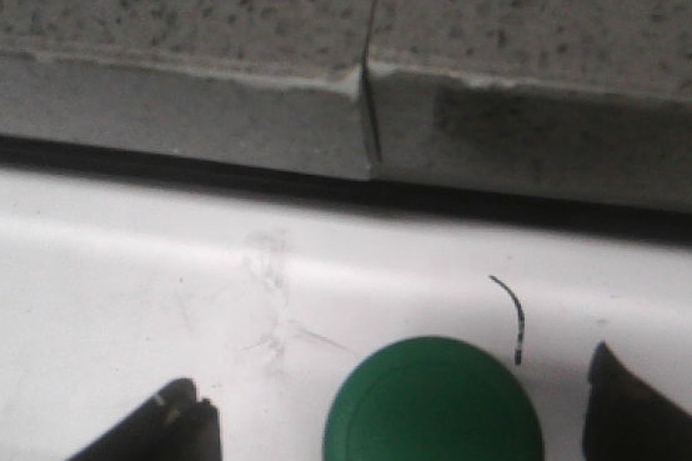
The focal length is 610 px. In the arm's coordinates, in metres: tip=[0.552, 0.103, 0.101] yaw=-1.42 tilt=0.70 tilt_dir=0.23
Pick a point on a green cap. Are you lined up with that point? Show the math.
Green cap: pixel (432, 451)
Spot straight below the gripper: (401, 419)
Offset right in the picture ≈ 0.006 m
Offset up in the picture ≈ -0.006 m
Picture right, in the arm's axes = (cos(yaw), sin(yaw)) = (cos(-1.42), sin(-1.42)) = (0.150, -0.989)
Picture up, in the arm's axes = (-sin(yaw), cos(yaw)) = (0.989, 0.150)
Move = offset right × picture right + offset up × picture up = 0.006 × (0.150, -0.989) + (-0.006) × (0.989, 0.150) = (-0.005, -0.007) m
New position = tip + move = (0.552, 0.103) + (-0.005, -0.007) = (0.547, 0.096) m
Distance to move = √((-0.005)² + (-0.007)²) = 0.009 m
Lined up (within 0.02 m)? 0.009 < 0.02, so yes
